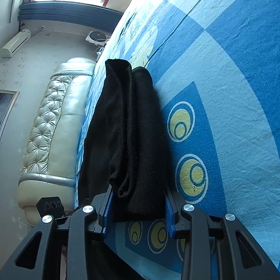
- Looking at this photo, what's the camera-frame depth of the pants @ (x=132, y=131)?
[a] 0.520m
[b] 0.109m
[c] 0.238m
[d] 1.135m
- [b] 0.109m
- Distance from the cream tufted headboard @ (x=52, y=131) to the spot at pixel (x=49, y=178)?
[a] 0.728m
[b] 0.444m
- [b] 0.444m
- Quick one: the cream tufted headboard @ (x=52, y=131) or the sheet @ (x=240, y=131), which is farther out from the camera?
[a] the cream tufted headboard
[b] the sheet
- [a] the cream tufted headboard
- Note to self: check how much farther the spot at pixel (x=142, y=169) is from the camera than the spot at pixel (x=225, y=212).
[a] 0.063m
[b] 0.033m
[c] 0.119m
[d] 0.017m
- [b] 0.033m
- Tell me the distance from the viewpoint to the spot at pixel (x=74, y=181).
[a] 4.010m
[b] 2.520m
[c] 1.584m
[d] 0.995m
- [d] 0.995m
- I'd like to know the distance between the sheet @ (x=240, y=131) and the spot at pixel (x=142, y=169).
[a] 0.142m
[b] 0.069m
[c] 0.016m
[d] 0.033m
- [b] 0.069m
